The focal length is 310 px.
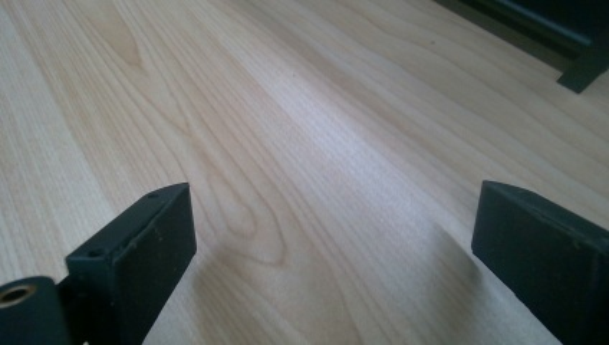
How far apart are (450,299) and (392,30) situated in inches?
5.84

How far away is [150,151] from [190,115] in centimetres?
2.5

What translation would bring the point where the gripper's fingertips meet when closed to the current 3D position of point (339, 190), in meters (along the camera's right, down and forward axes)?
(0.006, 0.001, 0.016)

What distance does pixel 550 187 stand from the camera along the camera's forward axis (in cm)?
13.3

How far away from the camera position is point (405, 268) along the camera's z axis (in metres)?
0.113

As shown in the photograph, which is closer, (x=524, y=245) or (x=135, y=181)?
(x=524, y=245)

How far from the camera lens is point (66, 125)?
0.149 metres

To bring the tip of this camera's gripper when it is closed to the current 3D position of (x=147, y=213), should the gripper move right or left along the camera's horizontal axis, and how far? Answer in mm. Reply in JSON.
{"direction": "left", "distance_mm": 45}

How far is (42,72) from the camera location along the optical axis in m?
0.167

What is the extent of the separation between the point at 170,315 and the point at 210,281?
18mm

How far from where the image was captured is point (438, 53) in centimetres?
17.4

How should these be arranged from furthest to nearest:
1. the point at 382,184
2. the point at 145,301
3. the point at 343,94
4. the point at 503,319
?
the point at 343,94, the point at 382,184, the point at 503,319, the point at 145,301

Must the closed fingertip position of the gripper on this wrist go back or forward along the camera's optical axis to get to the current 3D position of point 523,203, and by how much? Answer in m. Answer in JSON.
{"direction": "back", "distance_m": 0.037}

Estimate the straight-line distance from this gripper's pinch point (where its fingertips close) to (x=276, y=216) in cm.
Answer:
2.6

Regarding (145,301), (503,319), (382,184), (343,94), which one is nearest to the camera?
(145,301)

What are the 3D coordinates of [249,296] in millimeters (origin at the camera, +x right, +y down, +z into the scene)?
(-19, 44, 111)

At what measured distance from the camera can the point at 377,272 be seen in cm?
11.2

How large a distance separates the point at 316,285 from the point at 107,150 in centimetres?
11.1

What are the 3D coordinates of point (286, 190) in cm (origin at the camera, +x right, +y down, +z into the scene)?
(-0.7, 0.7, 13.0)

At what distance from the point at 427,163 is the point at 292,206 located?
2.43 inches

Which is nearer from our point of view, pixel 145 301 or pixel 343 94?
pixel 145 301

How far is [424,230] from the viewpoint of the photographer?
0.122 metres

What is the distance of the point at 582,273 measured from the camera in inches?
2.40

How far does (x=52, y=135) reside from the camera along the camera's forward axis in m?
0.146

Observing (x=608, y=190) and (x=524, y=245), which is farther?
(x=608, y=190)

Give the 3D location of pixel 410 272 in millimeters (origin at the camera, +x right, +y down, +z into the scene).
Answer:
(38, 36, 112)

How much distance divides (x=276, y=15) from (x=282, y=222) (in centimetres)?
13.3
